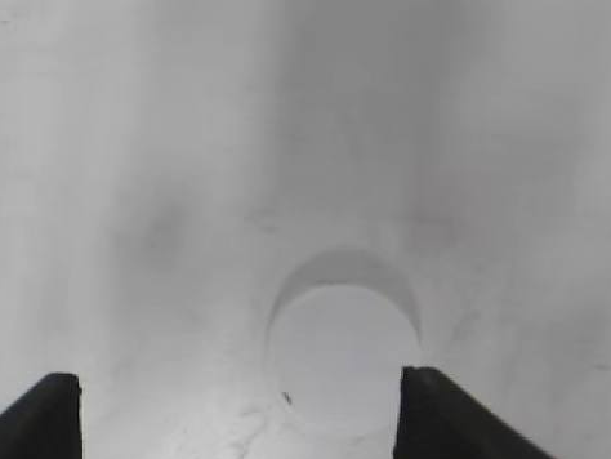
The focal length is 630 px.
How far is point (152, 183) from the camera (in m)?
0.149
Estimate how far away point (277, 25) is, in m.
0.140
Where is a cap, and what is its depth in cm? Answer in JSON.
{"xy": [342, 339], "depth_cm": 15.2}
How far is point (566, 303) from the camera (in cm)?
14.8
